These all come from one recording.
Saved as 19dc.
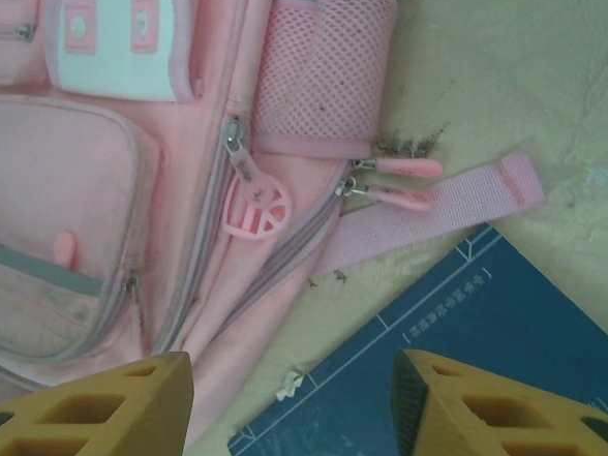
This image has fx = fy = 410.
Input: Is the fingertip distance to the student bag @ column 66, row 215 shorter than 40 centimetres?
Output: Yes.
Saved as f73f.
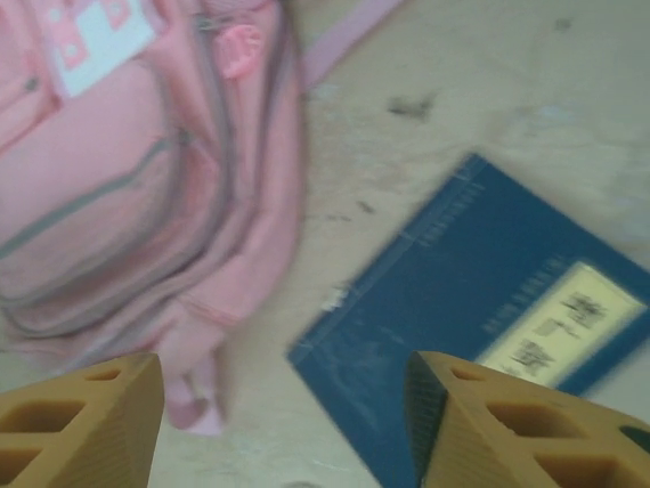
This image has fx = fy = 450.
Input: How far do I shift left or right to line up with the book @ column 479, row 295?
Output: Right by 11.1 centimetres.
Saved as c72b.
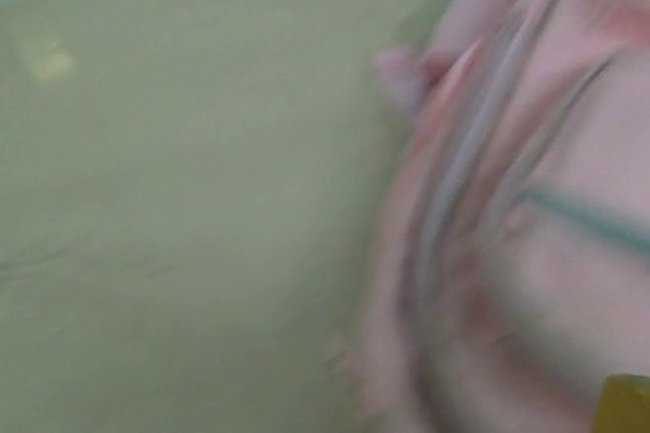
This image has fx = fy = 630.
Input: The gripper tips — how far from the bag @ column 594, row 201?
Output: 14.5 centimetres.
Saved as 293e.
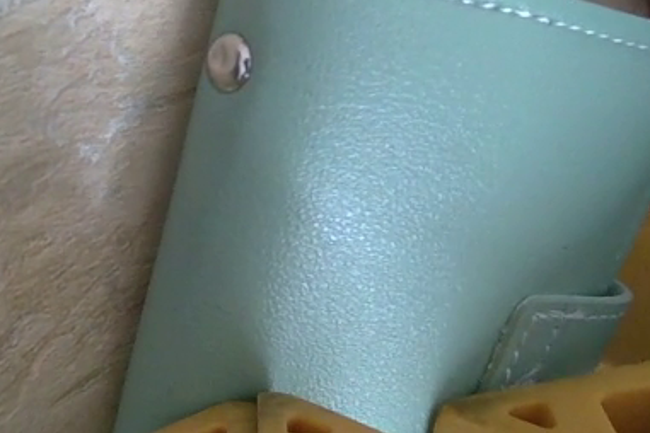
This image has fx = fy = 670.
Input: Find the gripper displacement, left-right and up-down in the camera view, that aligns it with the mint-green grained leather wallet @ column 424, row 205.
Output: Right by 2.2 centimetres, then up by 3.2 centimetres.
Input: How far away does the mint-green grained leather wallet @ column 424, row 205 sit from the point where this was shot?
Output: 8.5 centimetres.
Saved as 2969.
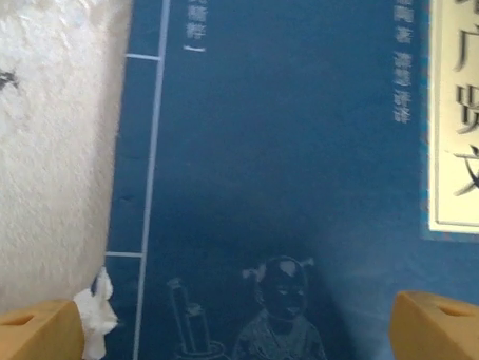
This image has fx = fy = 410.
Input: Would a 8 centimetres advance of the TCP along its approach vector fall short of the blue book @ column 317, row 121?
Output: No.
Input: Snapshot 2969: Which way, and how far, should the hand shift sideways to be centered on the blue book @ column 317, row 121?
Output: Right by 2.3 centimetres.
